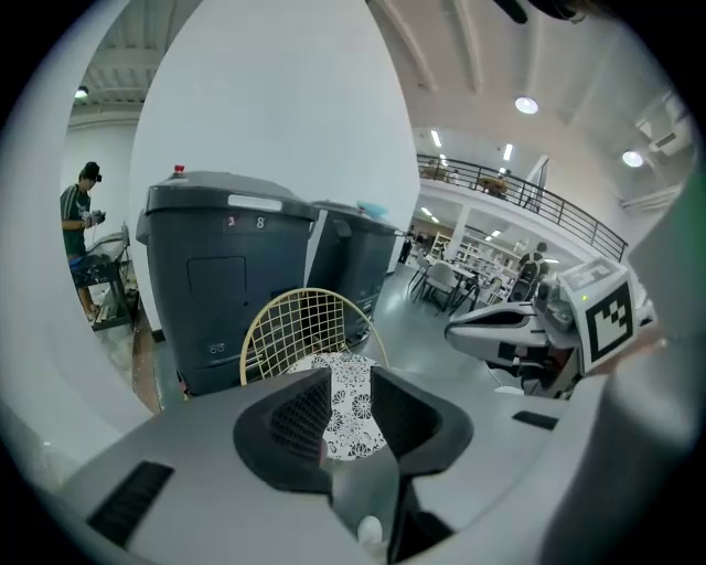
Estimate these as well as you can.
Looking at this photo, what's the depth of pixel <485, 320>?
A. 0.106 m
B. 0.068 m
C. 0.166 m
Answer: C
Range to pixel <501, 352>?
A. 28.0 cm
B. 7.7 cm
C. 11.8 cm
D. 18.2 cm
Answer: C
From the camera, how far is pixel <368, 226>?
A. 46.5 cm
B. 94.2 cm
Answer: B
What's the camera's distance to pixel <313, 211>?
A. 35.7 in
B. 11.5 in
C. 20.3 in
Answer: C
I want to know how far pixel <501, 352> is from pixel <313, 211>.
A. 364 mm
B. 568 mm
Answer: B
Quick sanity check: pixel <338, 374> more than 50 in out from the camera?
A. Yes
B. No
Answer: B
